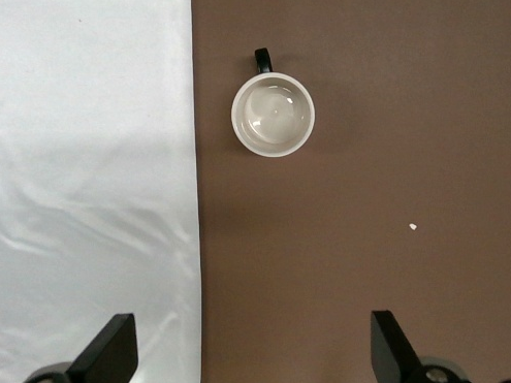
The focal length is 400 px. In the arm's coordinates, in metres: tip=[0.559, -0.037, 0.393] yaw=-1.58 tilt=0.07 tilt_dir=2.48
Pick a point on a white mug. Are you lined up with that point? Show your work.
White mug: at (273, 116)
Spot straight below the gripper: (282, 167)
Error right in the image ≈ -0.012 m
Error up in the image ≈ 0.071 m
Image right, in the arm's axes = (cos(yaw), sin(yaw)) = (cos(-1.58), sin(-1.58)) = (-0.009, -1.000)
Image up, in the arm's axes = (-sin(yaw), cos(yaw)) = (1.000, -0.009)
Move = error right · image right + error up · image up = -0.012 · (-0.009, -1.000) + 0.071 · (1.000, -0.009) = (0.071, 0.011) m
New position = tip + move = (0.559, -0.037) + (0.071, 0.011) = (0.630, -0.026) m
Length of the move = √(0.071² + 0.011²) = 0.072 m
Lined up (within 0.02 m)? 0.072 ≥ 0.02, so no
